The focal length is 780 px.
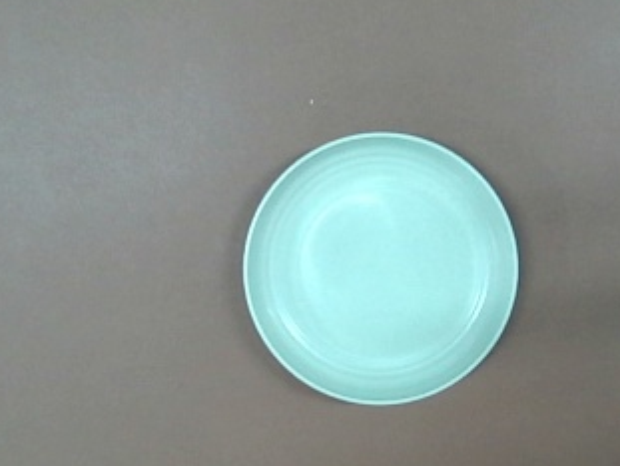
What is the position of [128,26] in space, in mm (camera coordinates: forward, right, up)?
(544, -121, 137)

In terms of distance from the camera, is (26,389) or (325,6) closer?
(325,6)

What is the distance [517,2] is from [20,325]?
0.413 m

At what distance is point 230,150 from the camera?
54.7 centimetres

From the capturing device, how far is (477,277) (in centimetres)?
53.1

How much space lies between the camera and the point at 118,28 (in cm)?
54.5

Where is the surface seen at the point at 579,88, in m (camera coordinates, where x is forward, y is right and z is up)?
(0.520, 0.182, 0.097)

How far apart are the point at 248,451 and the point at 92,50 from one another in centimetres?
30.0

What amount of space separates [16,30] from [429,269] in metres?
0.325

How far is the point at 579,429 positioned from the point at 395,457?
0.134 m

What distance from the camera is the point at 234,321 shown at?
556 mm

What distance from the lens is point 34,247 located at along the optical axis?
56.2 centimetres

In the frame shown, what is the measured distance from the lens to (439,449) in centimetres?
54.7

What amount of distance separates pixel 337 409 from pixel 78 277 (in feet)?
0.681

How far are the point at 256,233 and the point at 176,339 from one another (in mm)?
100

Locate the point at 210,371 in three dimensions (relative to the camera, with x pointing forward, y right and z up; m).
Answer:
(0.559, -0.071, -0.101)

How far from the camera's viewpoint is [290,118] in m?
0.541

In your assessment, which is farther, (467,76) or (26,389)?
(26,389)

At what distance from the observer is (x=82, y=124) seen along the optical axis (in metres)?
0.552

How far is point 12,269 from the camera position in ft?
1.853

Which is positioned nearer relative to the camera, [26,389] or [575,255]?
[575,255]
